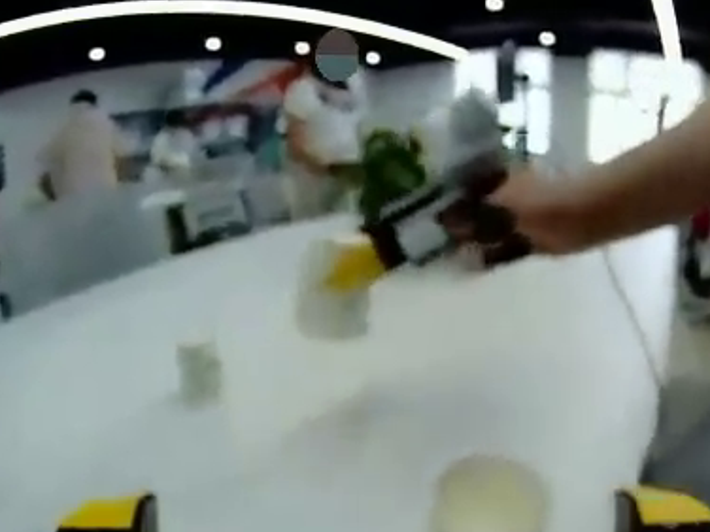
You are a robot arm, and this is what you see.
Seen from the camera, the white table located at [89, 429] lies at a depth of 39.7 centimetres.
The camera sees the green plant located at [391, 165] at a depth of 80.1 centimetres.
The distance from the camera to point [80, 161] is 191.9 centimetres.
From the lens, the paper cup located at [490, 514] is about 17.6 centimetres away.
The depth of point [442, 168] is 31.3 centimetres.
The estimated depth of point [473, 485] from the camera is 19.7 centimetres.
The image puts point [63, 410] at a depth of 43.0 centimetres.
